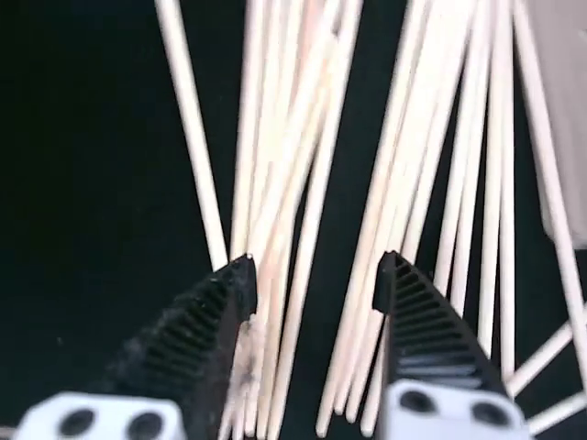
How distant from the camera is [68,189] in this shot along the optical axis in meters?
0.15

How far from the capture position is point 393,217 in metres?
0.17

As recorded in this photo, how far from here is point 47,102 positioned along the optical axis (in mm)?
143

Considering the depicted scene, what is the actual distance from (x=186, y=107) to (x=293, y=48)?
44 millimetres

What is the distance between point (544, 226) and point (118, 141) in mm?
175

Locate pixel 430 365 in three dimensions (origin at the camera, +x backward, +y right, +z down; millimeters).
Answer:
(-86, 29, 31)

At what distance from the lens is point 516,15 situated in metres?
0.15

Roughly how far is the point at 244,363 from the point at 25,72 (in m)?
0.13

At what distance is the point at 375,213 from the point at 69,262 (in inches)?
4.67

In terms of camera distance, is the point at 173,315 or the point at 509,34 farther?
the point at 509,34

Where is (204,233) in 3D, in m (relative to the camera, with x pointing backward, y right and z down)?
(-0.161, -0.032, 0.007)

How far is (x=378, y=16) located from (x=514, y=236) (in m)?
0.11

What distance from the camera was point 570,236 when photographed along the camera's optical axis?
0.581 ft

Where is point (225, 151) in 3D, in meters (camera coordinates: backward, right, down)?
(-0.154, -0.023, -0.023)

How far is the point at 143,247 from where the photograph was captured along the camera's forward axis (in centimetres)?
15.9

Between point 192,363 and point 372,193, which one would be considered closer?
point 192,363

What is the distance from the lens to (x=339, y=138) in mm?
159

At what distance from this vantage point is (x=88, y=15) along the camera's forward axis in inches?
5.44

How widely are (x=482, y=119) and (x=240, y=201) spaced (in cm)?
10.0

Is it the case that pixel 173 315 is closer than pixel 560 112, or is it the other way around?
pixel 173 315

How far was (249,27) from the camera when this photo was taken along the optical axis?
145 mm
